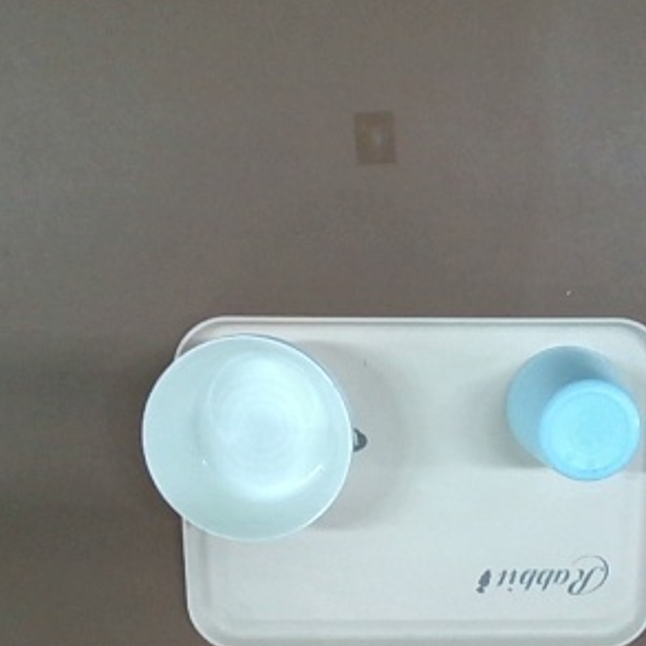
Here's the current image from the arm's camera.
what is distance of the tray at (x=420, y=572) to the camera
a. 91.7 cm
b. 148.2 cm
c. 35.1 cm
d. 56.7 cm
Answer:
d
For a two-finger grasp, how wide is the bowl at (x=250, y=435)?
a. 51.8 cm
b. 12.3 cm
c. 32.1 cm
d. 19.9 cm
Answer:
b
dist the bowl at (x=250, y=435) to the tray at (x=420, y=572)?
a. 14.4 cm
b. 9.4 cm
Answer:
a
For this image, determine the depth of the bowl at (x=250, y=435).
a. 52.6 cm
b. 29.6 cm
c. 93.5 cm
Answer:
a
